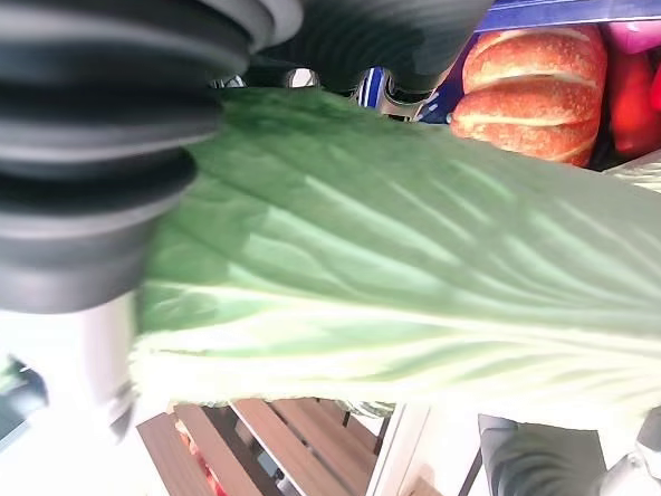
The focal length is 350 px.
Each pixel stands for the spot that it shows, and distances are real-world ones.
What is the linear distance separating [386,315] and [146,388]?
0.198 ft

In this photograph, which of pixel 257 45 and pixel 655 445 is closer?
pixel 257 45

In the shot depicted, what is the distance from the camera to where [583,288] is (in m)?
0.08

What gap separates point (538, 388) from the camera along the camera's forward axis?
0.284ft

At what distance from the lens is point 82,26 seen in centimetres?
4.0

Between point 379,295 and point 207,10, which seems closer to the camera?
point 207,10

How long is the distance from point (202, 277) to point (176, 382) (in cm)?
3.2

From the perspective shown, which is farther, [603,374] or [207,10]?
[603,374]

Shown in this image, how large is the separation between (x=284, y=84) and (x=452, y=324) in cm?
7.3

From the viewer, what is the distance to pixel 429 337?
7.9 cm

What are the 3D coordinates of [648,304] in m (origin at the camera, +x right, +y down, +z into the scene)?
(0.070, 0.013, 0.083)

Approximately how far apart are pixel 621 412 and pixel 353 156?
0.304 ft

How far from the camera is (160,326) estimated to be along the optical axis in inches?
3.02

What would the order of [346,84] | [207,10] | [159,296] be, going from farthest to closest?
1. [346,84]
2. [159,296]
3. [207,10]

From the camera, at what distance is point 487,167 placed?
91mm

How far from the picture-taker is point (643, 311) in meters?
0.08

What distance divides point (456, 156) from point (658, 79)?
1.314 feet

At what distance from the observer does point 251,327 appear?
8.0cm

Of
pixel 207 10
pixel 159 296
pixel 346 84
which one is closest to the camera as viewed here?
pixel 207 10

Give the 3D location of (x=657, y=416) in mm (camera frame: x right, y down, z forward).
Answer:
(81, 42, 91)

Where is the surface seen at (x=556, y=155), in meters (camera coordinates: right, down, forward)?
(0.215, -0.087, 0.362)

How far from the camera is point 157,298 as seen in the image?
0.246 ft
